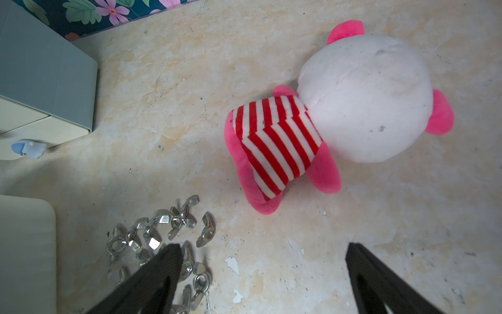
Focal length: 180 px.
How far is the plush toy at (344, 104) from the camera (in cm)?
14.1
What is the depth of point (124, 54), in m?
0.320
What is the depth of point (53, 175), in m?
0.280
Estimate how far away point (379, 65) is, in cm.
13.3
